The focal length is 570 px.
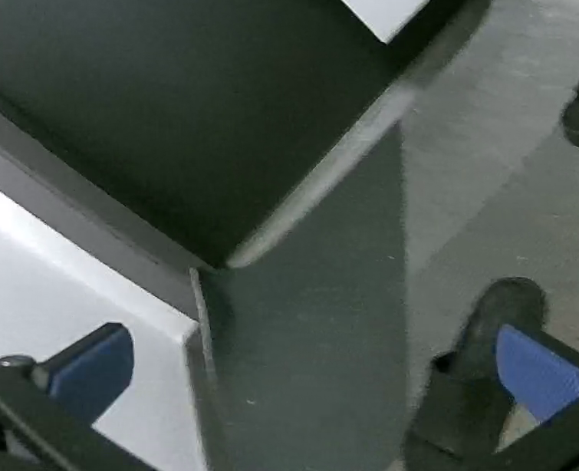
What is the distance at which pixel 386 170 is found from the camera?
1.08 meters

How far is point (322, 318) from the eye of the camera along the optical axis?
0.99 m

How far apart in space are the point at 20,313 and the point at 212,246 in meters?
0.56

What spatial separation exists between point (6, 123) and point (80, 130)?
16.7 centimetres

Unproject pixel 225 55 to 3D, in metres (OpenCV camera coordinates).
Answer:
(-0.137, -0.378, 1.164)

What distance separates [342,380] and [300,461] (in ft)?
0.47

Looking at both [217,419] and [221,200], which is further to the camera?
[221,200]

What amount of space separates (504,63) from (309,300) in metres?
0.57

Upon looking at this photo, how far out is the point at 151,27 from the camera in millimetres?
1103

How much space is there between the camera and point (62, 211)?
1.03m

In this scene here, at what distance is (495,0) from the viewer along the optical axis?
1111 mm

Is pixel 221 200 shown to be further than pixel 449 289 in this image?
Yes

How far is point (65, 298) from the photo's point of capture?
101.4cm

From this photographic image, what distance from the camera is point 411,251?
3.006 ft

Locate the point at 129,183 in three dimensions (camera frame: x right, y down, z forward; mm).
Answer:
(-357, -113, 1245)

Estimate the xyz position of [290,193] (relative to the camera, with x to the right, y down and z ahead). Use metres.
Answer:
(0.002, -0.096, 1.318)

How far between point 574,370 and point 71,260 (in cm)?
109.9

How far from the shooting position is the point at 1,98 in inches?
42.94

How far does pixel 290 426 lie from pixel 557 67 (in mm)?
748

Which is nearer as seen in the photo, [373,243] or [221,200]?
[373,243]

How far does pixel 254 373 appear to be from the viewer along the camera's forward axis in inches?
41.28
